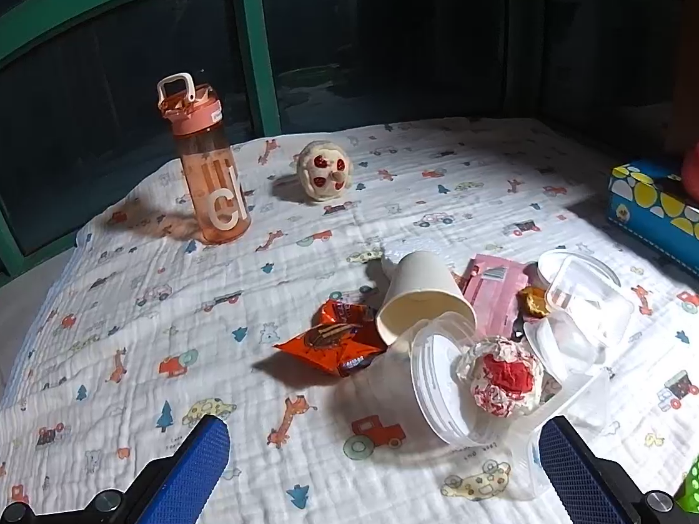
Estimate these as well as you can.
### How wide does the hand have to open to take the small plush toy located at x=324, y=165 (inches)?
roughly 3.0 inches

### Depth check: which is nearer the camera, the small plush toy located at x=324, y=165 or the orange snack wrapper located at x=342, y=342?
the orange snack wrapper

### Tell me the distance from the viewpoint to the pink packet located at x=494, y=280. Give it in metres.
roughly 0.366 metres

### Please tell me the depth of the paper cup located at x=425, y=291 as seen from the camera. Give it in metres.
roughly 0.285 metres

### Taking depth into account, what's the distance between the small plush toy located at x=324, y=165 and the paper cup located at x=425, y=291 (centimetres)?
roughly 31.5 centimetres

